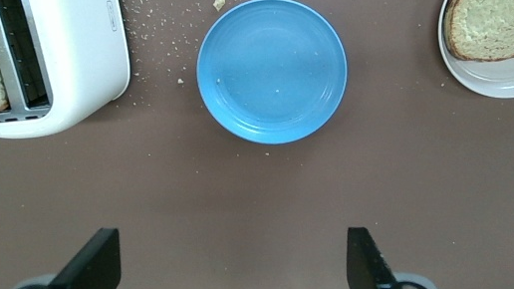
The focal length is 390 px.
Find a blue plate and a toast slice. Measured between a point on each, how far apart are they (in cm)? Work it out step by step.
Blue plate: pixel (272, 61), depth: about 52.5 cm
Toast slice: pixel (502, 15), depth: about 48.0 cm
Offset across the image: about 29.2 cm
Depth offset = 52.5 - 48.0 = 4.5 cm
Total distance = sqrt(offset across the image^2 + depth offset^2) = sqrt(29.2^2 + 4.5^2) = 29.5 cm
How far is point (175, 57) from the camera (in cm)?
53.4
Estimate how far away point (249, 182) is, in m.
0.58
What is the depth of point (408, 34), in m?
0.51
